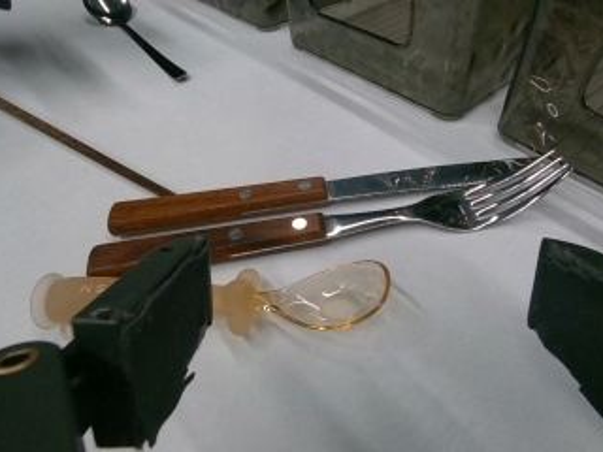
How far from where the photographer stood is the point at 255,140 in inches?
8.98

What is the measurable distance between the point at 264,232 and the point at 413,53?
128 mm

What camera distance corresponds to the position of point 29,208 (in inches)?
8.38

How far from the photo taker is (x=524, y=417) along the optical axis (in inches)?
4.66

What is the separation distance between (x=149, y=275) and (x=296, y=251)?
98 millimetres

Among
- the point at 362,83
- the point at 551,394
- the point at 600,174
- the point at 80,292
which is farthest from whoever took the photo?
the point at 362,83

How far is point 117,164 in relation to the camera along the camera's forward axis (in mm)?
228

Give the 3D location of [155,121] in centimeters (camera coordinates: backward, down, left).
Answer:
(-25.4, -6.3, 8.8)

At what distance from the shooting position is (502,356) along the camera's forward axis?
13.2cm

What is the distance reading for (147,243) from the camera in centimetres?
17.1

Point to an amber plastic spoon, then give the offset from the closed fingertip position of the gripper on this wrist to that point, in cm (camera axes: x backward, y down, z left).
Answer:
(308, 298), offset (-4.3, 2.1, 1.4)

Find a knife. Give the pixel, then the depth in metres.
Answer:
[308,193], 0.182 metres

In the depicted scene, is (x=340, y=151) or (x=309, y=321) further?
(x=340, y=151)

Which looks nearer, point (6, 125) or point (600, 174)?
point (600, 174)

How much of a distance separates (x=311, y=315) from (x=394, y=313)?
0.030 m

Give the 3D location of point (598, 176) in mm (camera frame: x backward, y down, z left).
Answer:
(-172, -22, -132)

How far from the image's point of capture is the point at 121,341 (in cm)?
6.3

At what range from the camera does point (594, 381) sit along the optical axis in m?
0.072

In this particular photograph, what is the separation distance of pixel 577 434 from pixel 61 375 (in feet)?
0.433

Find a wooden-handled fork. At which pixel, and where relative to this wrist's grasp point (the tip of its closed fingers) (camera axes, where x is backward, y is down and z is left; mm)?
[355, 226], offset (-60, -6, -6)
